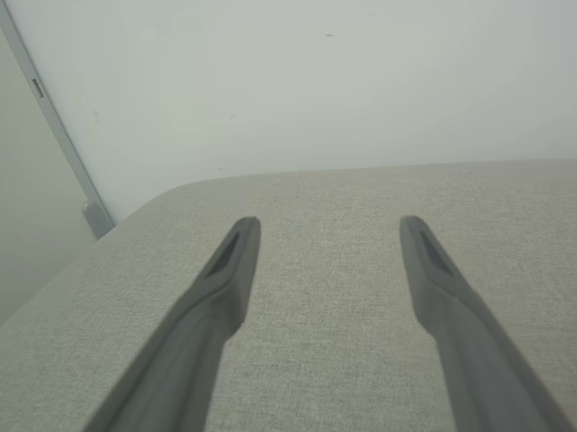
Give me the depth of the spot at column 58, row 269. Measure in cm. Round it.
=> The spot at column 58, row 269 sits about 85 centimeters away.
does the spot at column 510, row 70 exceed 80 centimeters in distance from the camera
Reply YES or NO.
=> NO.
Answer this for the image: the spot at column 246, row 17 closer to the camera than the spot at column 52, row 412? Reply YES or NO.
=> NO.
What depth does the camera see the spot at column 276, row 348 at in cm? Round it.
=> Depth: 25 centimeters.
